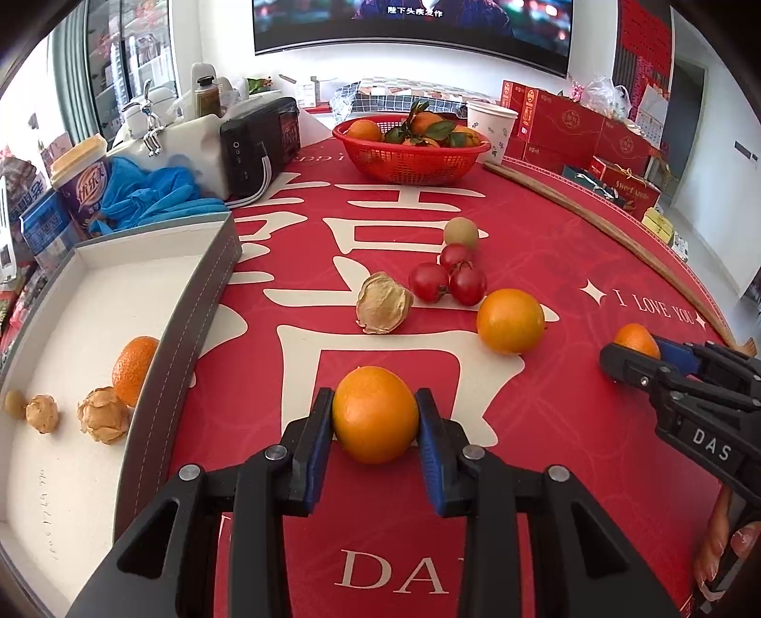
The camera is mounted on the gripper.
Let's figure out how wide the orange seen at (x=374, y=406) is.
Answer:
0.030 m
Which is at less depth: the orange seen at (x=374, y=406) or the paper cup seen at (x=492, y=121)?
Answer:
The orange
How distant is the long wooden stick seen at (x=500, y=170) from the paper cup seen at (x=492, y=121)?
Answer:
0.068 m
